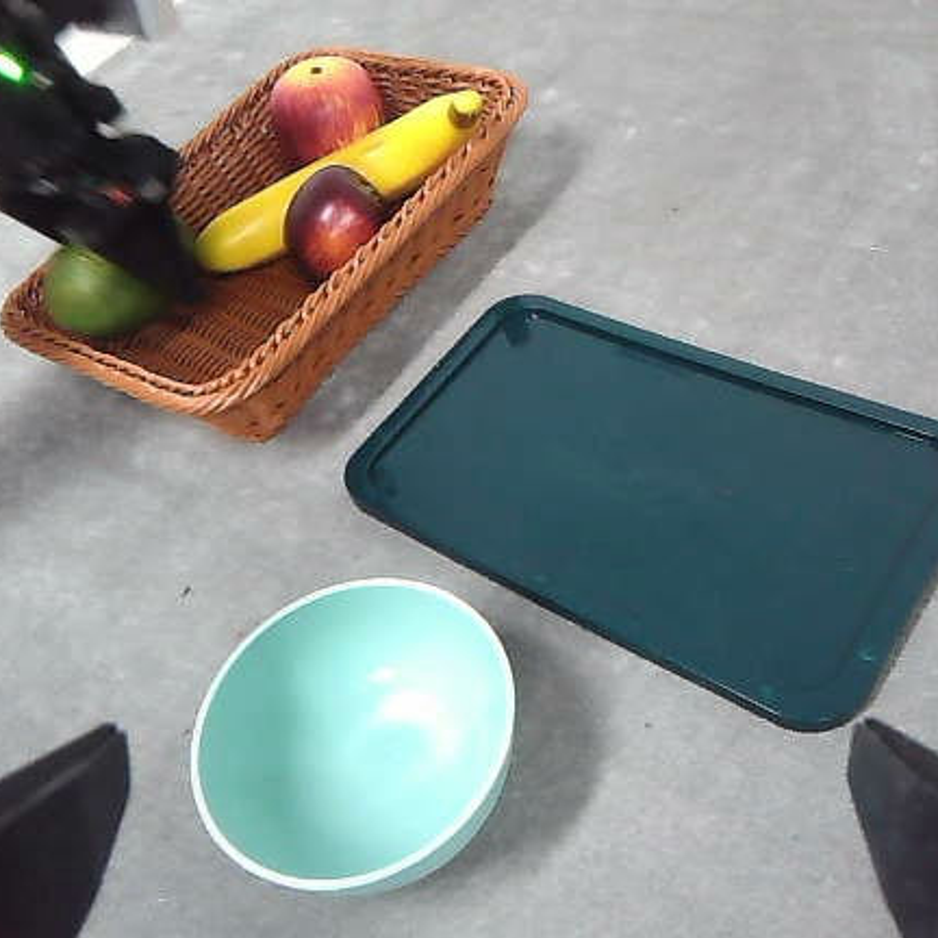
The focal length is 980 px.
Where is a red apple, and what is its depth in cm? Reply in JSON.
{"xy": [324, 100], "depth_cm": 58.7}
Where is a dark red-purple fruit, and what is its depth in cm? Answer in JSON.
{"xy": [337, 216], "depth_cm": 53.4}
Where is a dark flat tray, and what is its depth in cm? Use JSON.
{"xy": [669, 498], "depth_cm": 44.6}
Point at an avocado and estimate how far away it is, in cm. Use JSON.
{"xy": [98, 289], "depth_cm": 53.3}
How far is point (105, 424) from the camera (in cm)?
56.3
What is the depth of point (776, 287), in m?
0.52
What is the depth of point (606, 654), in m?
0.41
